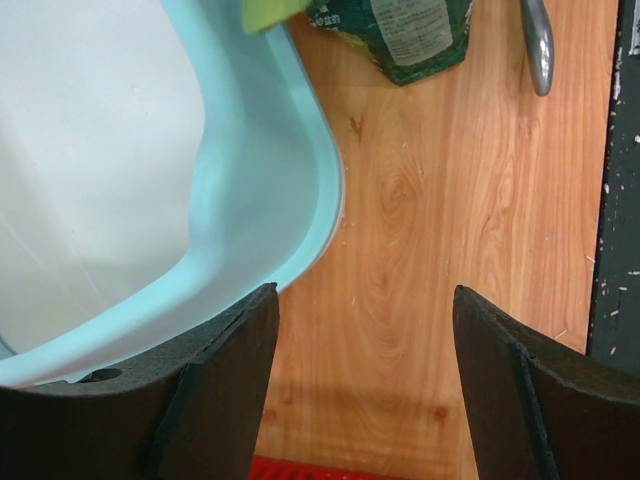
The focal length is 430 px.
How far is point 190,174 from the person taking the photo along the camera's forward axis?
42.0 centimetres

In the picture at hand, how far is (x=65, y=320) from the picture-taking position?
42.9 cm

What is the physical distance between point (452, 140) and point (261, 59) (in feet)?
0.566

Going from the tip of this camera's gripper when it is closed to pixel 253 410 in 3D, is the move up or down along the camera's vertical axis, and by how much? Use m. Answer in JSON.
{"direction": "down", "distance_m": 0.028}

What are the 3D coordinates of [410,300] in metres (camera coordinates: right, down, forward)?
(0.080, 0.053, 0.374)

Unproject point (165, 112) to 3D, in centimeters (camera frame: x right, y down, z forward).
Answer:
(-14.3, -11.9, 42.2)

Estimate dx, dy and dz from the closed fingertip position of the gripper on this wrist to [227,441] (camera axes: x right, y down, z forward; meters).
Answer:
(-0.036, 0.026, -0.050)

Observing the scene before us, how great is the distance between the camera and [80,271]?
460 mm

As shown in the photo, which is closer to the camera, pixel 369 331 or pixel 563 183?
pixel 563 183

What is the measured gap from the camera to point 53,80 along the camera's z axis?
17.85 inches

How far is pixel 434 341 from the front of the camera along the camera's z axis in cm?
37.0

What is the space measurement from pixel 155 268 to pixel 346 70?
0.851 feet

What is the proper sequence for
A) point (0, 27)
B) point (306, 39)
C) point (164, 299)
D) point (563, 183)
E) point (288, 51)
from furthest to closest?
point (0, 27), point (306, 39), point (563, 183), point (288, 51), point (164, 299)

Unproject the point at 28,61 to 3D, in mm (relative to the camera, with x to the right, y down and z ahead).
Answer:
(-286, -177, 460)

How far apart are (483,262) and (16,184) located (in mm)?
458

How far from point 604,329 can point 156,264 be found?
1.335 ft

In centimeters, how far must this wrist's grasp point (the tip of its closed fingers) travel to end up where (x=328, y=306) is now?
25.0

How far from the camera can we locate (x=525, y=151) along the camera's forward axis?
33.8cm

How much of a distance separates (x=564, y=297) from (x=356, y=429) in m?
0.220

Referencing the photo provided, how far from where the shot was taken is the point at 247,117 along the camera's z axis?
0.229 meters

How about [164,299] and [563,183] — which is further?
[563,183]

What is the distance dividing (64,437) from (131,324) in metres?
0.217

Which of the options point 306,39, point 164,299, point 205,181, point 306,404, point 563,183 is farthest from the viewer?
point 306,404

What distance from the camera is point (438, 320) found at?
36.8 cm

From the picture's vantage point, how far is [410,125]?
363 mm

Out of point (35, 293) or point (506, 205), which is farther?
point (35, 293)

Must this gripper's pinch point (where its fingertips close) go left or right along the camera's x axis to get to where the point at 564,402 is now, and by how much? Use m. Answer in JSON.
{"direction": "right", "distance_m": 0.022}
